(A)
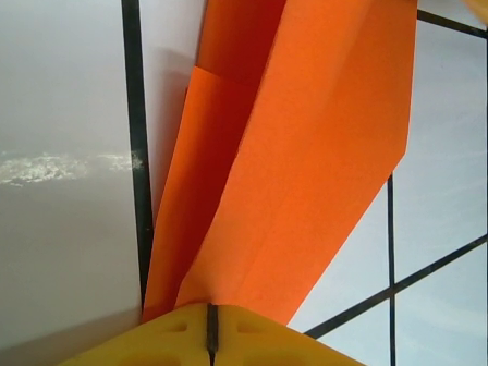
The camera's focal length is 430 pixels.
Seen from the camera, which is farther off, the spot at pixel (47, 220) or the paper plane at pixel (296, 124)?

The paper plane at pixel (296, 124).

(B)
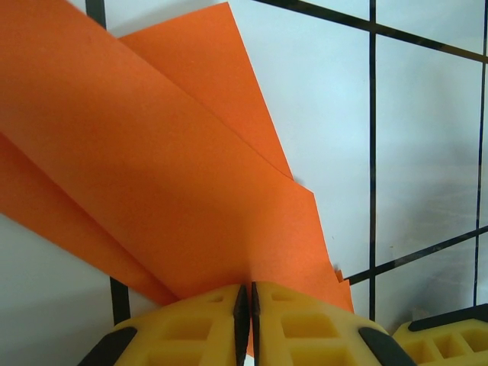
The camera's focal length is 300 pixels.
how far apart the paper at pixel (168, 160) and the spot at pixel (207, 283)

About 3.6 centimetres.

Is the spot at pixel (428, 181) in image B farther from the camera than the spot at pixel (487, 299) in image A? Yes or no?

No.

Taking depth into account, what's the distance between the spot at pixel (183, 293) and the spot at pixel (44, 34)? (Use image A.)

About 5.6 centimetres.

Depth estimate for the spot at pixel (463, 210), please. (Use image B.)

About 16.8 centimetres.

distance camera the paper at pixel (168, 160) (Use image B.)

About 7.3 centimetres.

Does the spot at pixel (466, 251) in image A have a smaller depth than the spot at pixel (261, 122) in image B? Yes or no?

No.

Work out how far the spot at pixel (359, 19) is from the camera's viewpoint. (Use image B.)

About 11.3 centimetres.

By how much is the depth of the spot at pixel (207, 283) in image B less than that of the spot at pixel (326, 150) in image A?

4.1 centimetres.

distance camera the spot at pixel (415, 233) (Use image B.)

About 14.4 centimetres.

